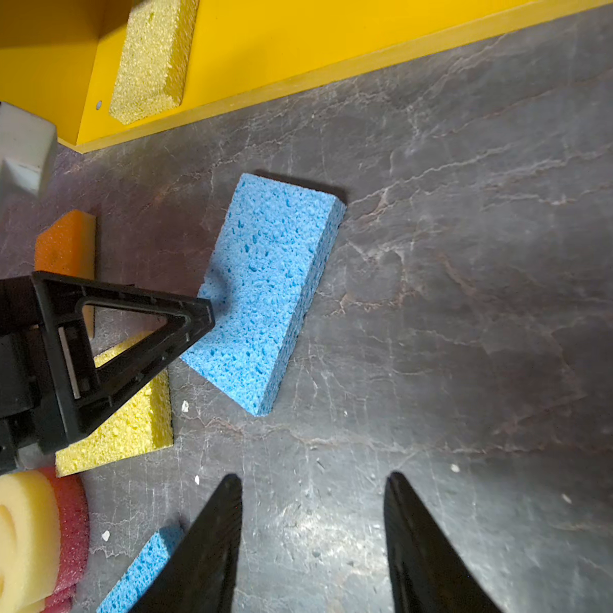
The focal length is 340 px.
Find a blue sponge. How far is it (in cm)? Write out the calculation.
Pixel: (278, 235)
Edge pixels: (221, 390), (295, 186)
Size in pixels = √((295 - 221)² + (390 - 186)²) = 217 px
True size ≈ 11.9 cm
Depth = focal length × true size / size in pixels = 340 × 11.9 / 217 = 18.6 cm
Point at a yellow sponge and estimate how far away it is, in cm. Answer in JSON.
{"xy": [135, 432], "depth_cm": 23.1}
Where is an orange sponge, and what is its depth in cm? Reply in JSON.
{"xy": [66, 243], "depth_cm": 31.4}
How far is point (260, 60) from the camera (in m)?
0.234
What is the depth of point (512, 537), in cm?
13.4
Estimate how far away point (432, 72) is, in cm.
18.2
